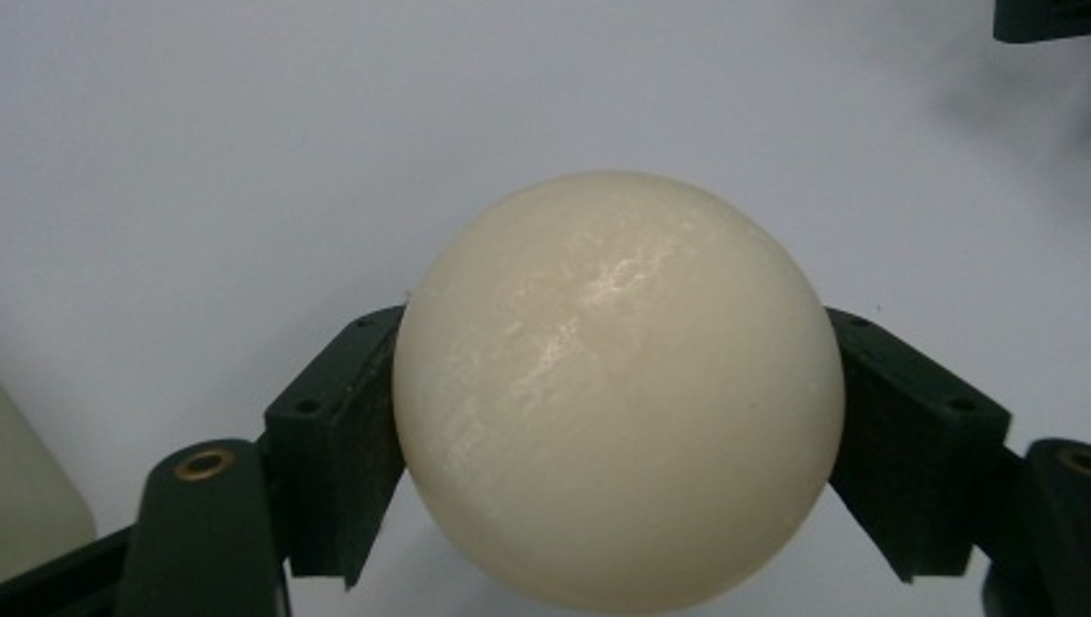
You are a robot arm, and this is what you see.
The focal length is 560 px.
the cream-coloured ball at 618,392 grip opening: 6.0 centimeters
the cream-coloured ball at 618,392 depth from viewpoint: 6.7 centimeters
